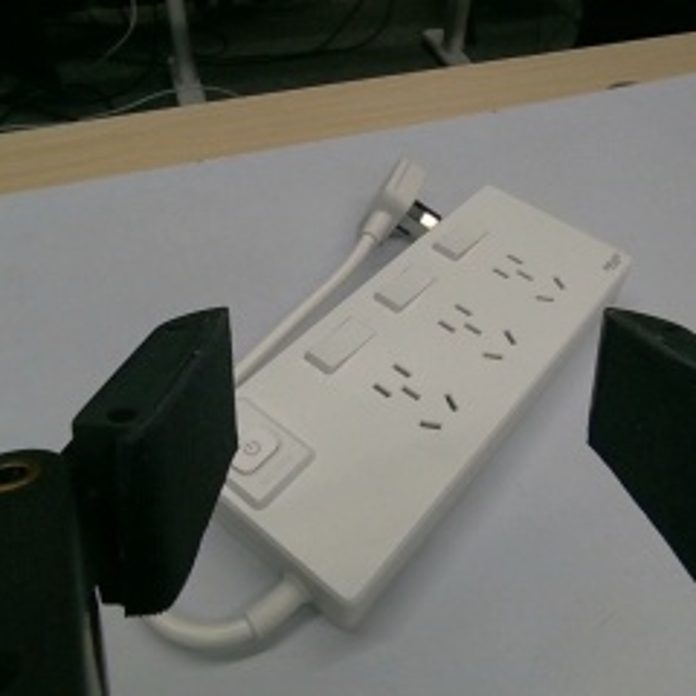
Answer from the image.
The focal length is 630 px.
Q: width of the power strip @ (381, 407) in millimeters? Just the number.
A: 86
